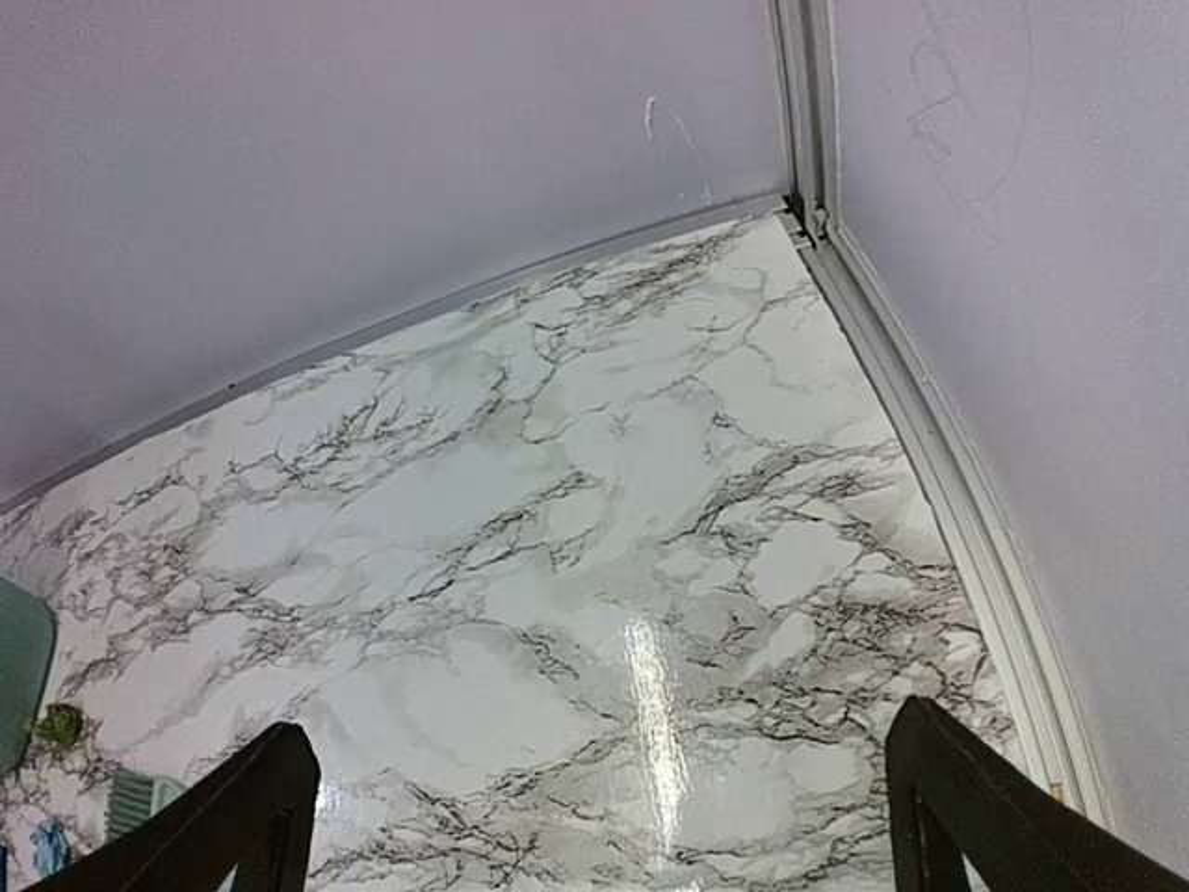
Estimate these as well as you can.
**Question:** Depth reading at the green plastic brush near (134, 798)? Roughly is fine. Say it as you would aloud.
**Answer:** thirty-three centimetres

